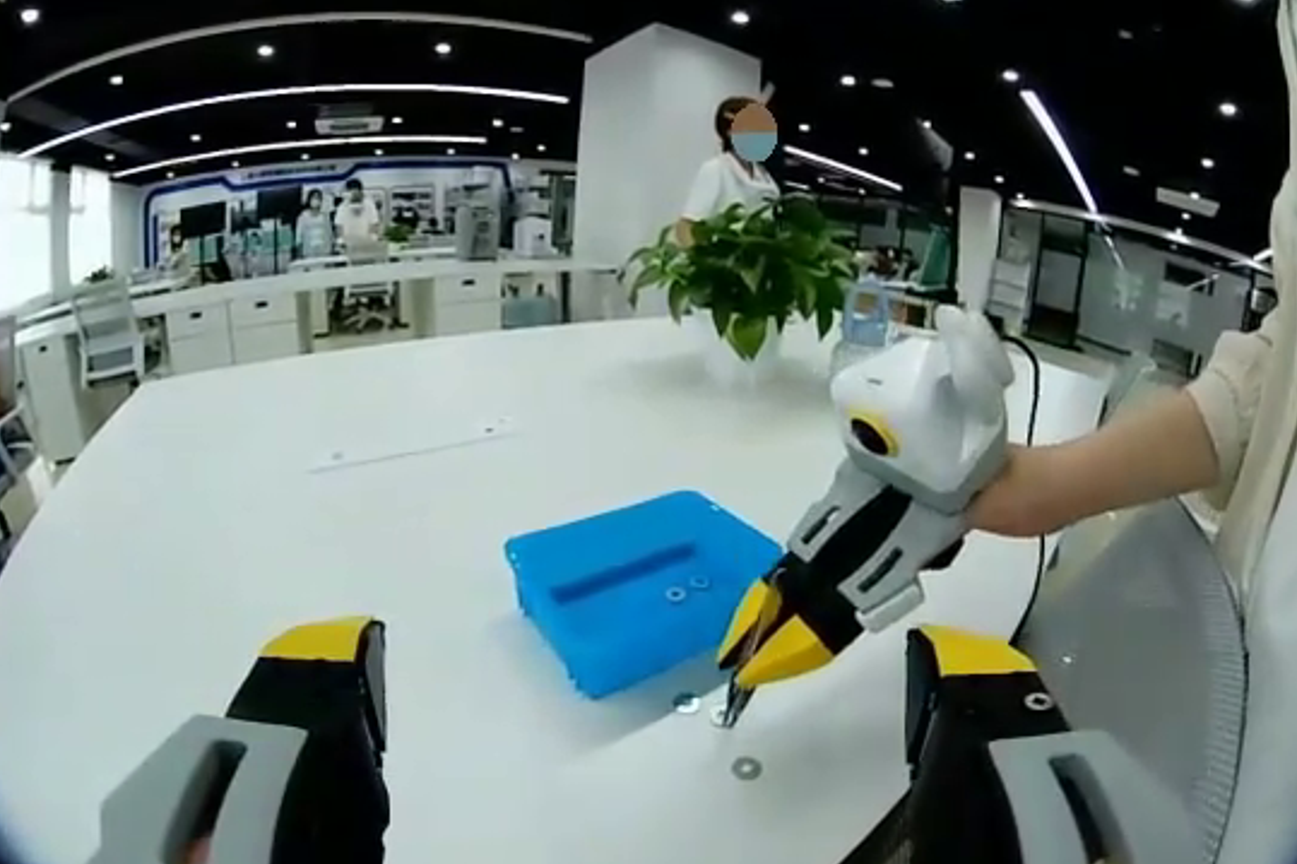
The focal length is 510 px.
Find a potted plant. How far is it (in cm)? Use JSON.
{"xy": [756, 270], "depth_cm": 73.0}
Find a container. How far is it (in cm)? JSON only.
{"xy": [602, 581], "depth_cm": 36.1}
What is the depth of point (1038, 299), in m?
4.472
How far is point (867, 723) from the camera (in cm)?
23.4
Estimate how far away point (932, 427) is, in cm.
18.2
